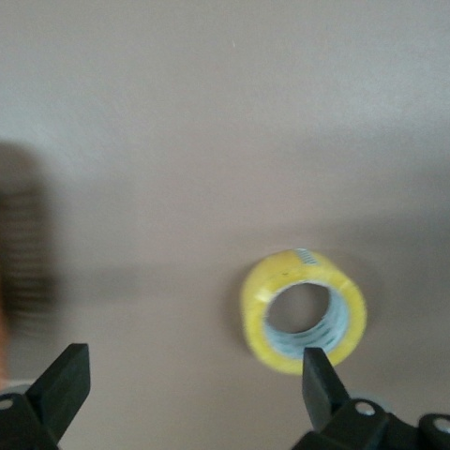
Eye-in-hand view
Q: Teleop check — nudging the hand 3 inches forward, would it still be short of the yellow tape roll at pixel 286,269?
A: Yes
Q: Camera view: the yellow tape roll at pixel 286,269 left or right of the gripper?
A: Right
